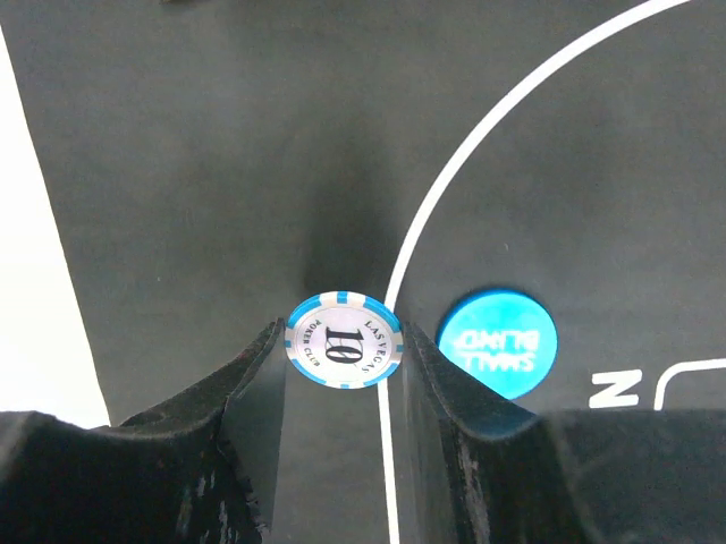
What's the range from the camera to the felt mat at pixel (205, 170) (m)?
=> 0.166
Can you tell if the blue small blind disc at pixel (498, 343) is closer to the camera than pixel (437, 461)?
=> no
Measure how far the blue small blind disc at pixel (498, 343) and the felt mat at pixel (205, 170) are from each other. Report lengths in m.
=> 0.135
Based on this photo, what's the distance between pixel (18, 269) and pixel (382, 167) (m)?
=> 0.151
